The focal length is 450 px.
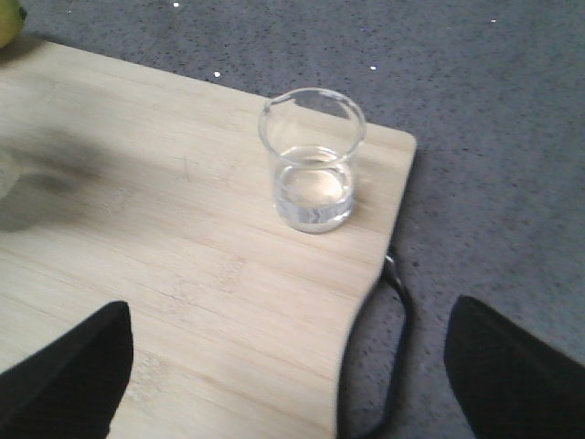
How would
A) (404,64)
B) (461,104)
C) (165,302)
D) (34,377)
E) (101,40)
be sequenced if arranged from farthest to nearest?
(101,40) > (404,64) > (461,104) > (165,302) > (34,377)

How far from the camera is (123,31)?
1.236 feet

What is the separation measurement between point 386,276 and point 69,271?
0.528ft

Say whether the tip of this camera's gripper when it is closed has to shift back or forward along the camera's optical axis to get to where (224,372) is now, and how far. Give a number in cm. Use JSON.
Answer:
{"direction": "forward", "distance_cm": 7.9}

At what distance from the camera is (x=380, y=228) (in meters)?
0.24

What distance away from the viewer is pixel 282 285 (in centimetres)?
22.0

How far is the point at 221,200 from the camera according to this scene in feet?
0.82

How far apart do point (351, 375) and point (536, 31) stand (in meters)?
0.32

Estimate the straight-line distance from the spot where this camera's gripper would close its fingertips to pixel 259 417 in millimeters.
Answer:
88

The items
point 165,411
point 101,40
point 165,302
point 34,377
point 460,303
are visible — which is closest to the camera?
point 34,377

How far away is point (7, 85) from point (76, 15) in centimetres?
11.6

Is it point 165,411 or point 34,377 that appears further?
point 165,411

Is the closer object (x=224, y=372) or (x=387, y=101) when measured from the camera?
(x=224, y=372)

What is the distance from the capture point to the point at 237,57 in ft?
1.17

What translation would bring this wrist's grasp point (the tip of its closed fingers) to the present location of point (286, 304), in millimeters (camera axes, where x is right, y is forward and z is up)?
(-5, 97, -13)

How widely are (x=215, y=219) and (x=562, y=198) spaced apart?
0.675 ft

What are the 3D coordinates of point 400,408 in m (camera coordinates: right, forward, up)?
(0.047, 0.203, -0.089)

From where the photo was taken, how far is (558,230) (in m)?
0.26

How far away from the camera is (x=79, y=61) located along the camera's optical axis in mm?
326

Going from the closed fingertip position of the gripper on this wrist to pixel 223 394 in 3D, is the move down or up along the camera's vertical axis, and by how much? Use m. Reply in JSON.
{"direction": "down", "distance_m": 0.047}

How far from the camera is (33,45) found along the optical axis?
33.8 cm

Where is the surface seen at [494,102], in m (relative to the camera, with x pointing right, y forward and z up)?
(0.140, 0.319, 0.076)

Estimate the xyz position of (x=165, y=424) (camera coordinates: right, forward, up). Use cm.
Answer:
(-5.3, 18.5, -8.8)

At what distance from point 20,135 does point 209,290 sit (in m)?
0.17

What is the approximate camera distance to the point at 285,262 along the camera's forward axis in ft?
0.75

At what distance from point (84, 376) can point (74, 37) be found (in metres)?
0.37
